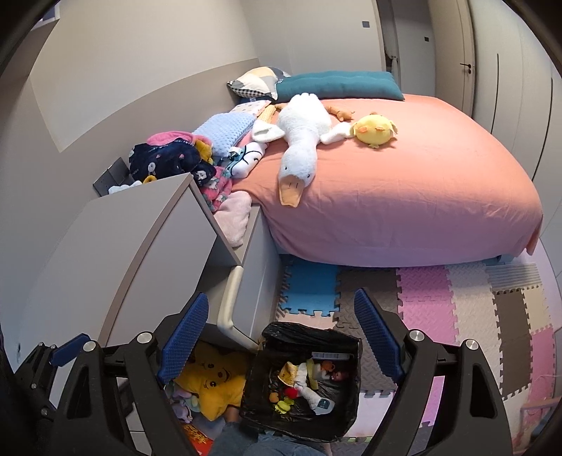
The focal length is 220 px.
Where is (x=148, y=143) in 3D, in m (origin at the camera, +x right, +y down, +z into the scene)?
(-0.492, -0.346, 0.638)

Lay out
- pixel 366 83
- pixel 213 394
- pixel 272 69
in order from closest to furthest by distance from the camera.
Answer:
1. pixel 213 394
2. pixel 366 83
3. pixel 272 69

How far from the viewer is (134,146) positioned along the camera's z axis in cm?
61.9

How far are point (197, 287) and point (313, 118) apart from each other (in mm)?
874

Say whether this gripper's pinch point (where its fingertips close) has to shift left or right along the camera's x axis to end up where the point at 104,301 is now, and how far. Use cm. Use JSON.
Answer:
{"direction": "left", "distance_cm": 25.4}

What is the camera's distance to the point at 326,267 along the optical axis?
41.76 inches

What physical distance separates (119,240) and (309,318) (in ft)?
2.686

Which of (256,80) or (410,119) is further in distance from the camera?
(256,80)

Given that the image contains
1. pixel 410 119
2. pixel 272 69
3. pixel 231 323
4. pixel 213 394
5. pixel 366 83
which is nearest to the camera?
pixel 231 323

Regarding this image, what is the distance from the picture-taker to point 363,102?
4.387 feet

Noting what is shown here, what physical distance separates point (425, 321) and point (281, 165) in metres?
0.893

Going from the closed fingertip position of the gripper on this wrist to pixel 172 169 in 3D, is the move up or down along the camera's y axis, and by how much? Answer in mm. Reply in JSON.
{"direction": "up", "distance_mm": 242}

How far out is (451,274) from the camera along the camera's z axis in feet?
2.730

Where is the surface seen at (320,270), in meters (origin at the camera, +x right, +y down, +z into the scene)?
(0.195, 0.173, 1.055)

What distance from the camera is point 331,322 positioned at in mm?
872

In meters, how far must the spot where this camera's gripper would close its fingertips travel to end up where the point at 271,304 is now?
0.827

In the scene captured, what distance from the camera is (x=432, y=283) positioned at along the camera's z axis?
0.842 m

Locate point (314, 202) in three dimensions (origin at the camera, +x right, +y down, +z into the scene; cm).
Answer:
(11.8, -12.1, 75.6)

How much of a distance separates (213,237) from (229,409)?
726 millimetres

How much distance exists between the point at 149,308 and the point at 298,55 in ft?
9.568

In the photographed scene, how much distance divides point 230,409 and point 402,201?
105.9cm

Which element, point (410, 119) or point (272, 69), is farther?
point (272, 69)

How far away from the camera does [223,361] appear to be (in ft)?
2.502

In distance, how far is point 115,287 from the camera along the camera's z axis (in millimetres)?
235

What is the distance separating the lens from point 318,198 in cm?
75.1

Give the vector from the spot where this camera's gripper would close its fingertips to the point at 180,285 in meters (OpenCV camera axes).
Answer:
(-0.195, 0.057, 0.246)

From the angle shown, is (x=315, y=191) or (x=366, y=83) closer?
(x=315, y=191)
